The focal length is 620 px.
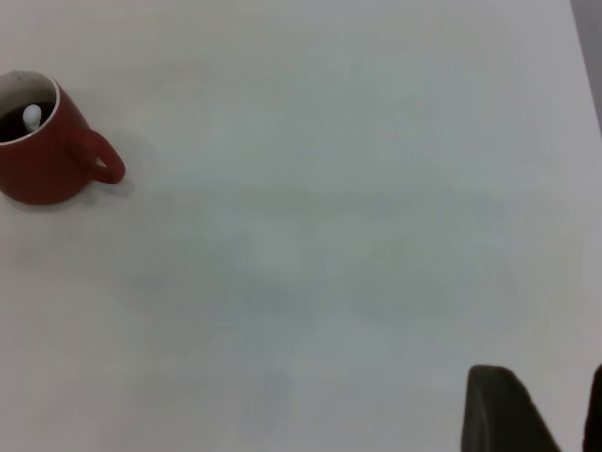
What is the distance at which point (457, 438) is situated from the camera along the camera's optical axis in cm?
46.2

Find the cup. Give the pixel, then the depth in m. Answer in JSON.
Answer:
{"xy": [42, 162], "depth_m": 0.521}

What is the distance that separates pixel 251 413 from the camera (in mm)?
472

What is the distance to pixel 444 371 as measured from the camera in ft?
1.600

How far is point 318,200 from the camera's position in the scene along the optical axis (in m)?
0.567

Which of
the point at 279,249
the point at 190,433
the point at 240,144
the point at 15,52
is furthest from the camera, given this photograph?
the point at 15,52

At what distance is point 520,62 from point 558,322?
11.27 inches

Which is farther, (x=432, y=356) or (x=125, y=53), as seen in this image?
(x=125, y=53)

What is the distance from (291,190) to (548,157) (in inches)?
9.62

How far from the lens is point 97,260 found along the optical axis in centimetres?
53.8

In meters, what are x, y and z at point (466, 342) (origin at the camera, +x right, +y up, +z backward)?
(0.133, -0.094, -0.500)

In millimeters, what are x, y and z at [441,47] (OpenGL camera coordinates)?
(147, 188, -662)

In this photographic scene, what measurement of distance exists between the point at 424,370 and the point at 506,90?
12.18 inches

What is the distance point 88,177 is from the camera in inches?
22.36

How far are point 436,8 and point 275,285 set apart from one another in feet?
1.228

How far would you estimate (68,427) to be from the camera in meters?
0.467

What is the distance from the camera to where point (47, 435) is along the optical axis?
464mm

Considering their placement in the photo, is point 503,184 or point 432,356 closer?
point 432,356
